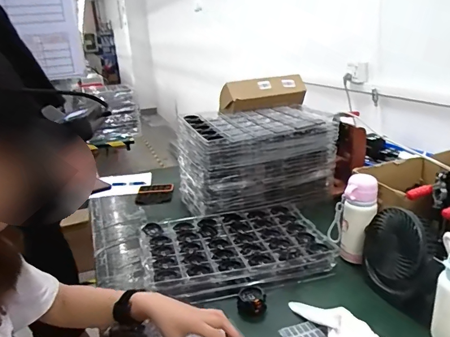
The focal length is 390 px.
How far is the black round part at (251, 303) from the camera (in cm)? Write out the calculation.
Endpoints: (253, 285), (253, 321)
Real size ≈ 7.4 cm
Apparent size = 321 - 285 = 36 px
Distance from the camera = focal length * real size / apparent size = 390 * 7.4 / 36 = 80.2 cm
